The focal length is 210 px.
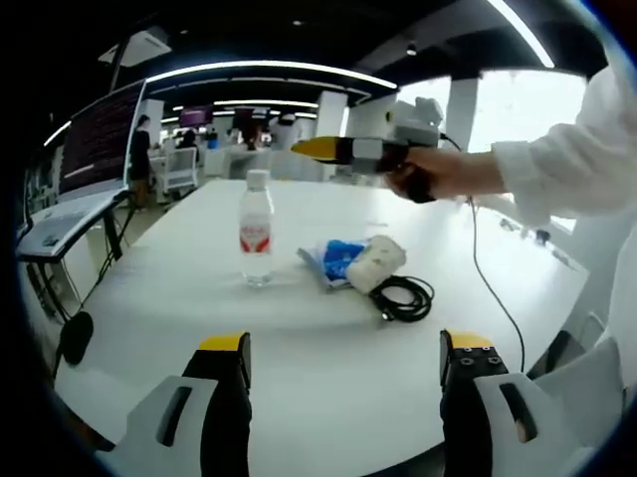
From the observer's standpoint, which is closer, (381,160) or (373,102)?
(381,160)

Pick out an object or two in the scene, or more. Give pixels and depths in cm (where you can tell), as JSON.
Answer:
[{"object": "clear plastic water bottle", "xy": [257, 227]}, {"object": "rolled white cloth", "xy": [375, 266], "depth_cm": 31.3}, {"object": "coiled black cable", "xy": [405, 297]}, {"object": "blue packet", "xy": [336, 260], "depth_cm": 37.7}]

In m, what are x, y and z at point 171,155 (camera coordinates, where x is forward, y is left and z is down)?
(1.862, 2.116, -1.121)

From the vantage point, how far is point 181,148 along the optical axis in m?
1.937

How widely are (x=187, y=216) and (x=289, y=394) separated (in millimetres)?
590

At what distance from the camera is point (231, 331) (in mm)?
229

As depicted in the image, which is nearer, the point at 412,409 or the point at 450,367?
the point at 450,367

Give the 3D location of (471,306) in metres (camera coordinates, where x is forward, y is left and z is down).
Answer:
(0.338, -0.255, 0.121)

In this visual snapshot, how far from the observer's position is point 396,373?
0.211 m

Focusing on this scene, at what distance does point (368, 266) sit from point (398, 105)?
0.234 meters

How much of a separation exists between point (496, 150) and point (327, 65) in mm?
4621

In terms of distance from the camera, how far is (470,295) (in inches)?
14.52

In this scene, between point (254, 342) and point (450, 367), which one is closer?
point (450, 367)

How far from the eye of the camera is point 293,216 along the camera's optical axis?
2.032 feet

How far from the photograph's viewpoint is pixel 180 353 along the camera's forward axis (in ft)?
0.571

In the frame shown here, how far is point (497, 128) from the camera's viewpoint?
1.799m

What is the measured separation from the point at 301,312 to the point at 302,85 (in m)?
5.795

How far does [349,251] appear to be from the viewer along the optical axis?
1.275 feet
